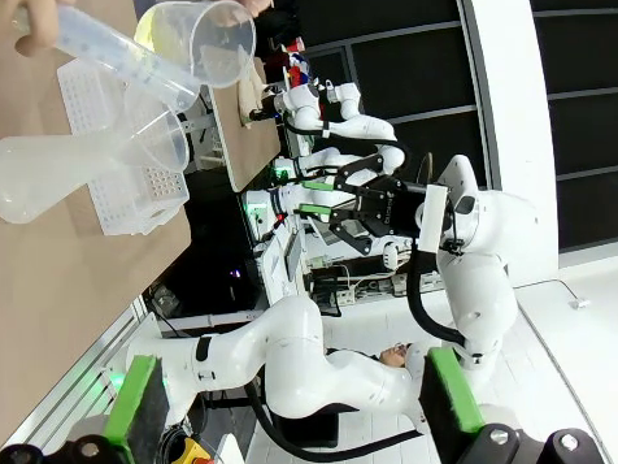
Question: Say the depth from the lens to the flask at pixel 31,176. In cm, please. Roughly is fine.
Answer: 45 cm.

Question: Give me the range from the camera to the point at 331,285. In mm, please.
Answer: 4382 mm.

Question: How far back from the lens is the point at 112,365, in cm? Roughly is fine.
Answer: 83 cm.

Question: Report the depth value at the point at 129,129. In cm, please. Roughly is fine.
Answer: 45 cm.

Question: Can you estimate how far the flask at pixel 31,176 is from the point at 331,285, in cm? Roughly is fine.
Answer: 401 cm.

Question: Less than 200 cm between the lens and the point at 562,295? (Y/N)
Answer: N.

